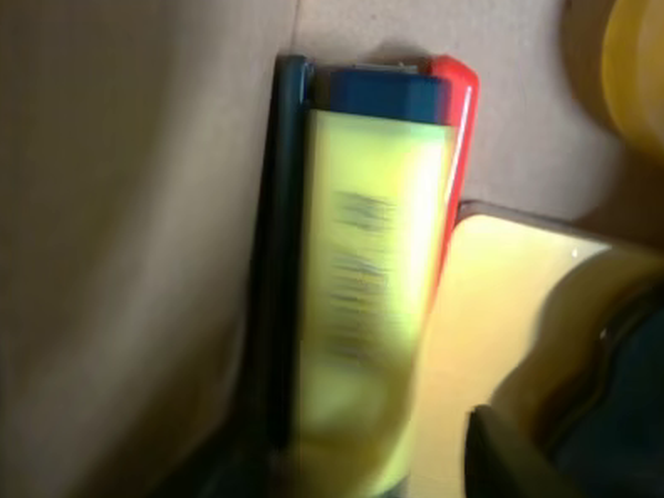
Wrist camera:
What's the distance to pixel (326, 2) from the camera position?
The depth is 4.7 inches.
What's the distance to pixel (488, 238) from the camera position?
The depth is 4.6 inches.
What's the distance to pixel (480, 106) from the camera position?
The depth is 4.8 inches.
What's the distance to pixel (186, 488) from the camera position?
The depth is 2.6 inches.
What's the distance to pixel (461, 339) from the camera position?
The depth is 4.8 inches.
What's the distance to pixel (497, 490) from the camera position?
The depth is 2.8 inches.
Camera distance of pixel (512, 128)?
Approximately 4.9 inches.
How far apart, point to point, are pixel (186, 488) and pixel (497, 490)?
roughly 1.5 inches
